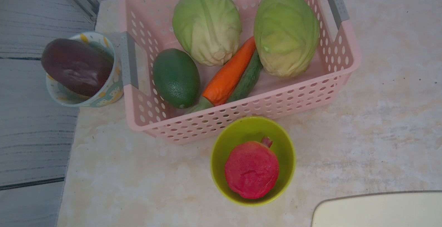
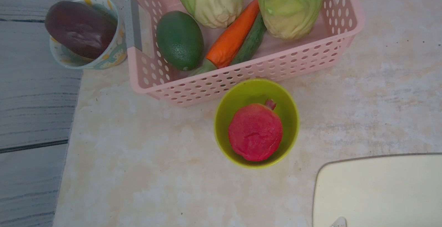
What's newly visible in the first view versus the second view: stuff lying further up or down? up
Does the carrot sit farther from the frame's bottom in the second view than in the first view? yes
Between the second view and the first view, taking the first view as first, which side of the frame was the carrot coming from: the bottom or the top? the bottom
